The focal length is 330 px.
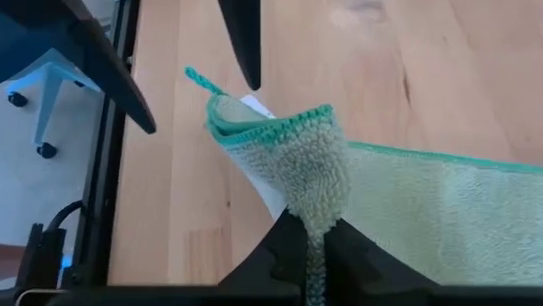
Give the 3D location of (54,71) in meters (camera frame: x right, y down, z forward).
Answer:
(-0.885, -0.332, 1.351)

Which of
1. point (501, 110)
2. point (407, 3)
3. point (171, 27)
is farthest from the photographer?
point (171, 27)

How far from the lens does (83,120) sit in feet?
4.77

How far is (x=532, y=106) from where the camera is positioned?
0.681ft

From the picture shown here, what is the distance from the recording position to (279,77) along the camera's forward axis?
26.6 cm

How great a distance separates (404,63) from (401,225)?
12.3cm

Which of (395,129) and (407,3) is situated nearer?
(395,129)

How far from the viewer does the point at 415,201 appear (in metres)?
0.20

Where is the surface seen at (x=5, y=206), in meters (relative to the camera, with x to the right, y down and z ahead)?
(-1.103, 0.223, 1.361)

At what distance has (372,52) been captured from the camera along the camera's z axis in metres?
0.25

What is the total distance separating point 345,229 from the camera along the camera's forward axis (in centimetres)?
8.2

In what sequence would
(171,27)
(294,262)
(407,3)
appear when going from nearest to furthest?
(294,262) < (407,3) < (171,27)

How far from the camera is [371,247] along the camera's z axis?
7.2 cm

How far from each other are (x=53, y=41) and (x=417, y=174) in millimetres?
202

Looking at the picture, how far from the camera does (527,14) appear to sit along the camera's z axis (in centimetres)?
23.5

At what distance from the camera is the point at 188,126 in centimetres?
26.9

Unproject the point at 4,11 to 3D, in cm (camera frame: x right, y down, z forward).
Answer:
(-8.5, -4.5, 10.6)

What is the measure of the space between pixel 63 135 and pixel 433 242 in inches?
63.65

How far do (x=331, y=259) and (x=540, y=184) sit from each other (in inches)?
7.27

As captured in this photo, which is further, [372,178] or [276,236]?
[372,178]

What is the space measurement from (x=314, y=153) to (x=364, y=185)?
12.7cm

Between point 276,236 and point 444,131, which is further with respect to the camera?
point 444,131

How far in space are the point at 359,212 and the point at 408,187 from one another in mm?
35
